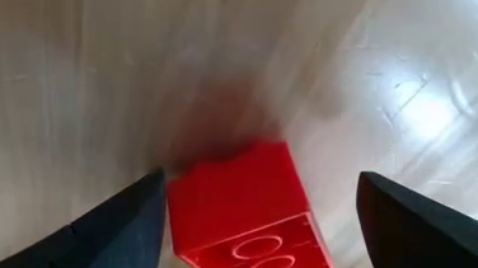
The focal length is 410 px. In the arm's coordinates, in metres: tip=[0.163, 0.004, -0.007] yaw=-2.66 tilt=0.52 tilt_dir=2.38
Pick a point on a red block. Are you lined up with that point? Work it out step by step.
Red block: at (248, 239)
Going straight down, the gripper lands at: (265, 188)
Offset right in the picture ~ -0.007 m
Offset up in the picture ~ -0.001 m
Picture right, in the arm's axes = (cos(yaw), sin(yaw)) = (cos(-2.66), sin(-2.66)) = (-0.886, -0.463)
Picture up, in the arm's axes = (-sin(yaw), cos(yaw)) = (0.463, -0.886)
Move = offset right * picture right + offset up * picture up = -0.007 * (-0.886, -0.463) + (-0.001) * (0.463, -0.886) = (0.006, 0.004) m
Goal = tip + move = (0.163, 0.004) + (0.006, 0.004) = (0.169, 0.008) m
Length of the move = sqrt(0.006**2 + 0.004**2) = 0.007 m
Lined up (within 0.02 m)? 0.007 < 0.02, so yes
